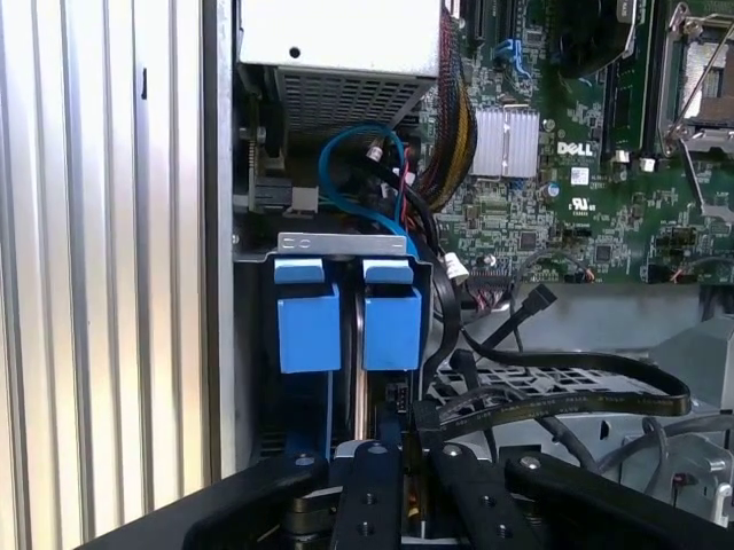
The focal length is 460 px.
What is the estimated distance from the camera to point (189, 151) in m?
0.291

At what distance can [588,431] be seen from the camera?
0.242m

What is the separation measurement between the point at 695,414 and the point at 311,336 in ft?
0.755

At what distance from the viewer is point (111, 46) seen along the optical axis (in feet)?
0.907

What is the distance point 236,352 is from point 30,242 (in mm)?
214

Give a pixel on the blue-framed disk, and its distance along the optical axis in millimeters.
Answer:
[389, 327], 159 millimeters

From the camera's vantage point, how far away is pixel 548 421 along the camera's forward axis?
0.235 m

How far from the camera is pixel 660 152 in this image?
312 millimetres

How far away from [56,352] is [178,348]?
7.5 cm

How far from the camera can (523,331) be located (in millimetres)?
329

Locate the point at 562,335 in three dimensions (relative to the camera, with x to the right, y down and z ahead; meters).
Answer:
(0.144, 0.041, 0.334)

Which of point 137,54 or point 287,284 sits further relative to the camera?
point 137,54

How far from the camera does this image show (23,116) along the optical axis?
0.891ft

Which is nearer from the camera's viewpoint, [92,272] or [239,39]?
[239,39]

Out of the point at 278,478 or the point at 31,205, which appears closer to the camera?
the point at 278,478

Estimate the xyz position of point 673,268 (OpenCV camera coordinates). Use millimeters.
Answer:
(221, -8, 324)

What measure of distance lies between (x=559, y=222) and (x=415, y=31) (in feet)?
0.685

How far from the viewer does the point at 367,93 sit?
0.522 feet
